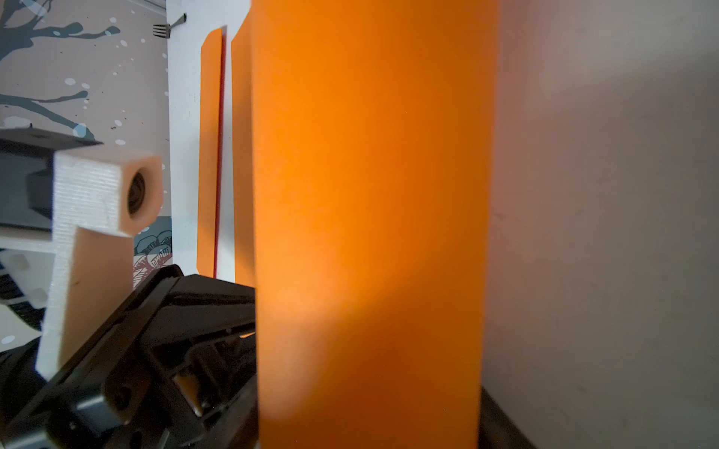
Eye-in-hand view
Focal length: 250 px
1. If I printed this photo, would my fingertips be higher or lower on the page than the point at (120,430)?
The fingertips are higher in the photo.
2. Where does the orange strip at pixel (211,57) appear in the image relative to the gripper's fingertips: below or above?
The orange strip at pixel (211,57) appears above the gripper's fingertips in the image.
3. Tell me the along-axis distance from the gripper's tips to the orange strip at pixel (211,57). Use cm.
I'd say 28.3 cm.
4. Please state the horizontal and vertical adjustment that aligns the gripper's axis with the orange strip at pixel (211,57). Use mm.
Shift 180 mm to the left and 117 mm up.
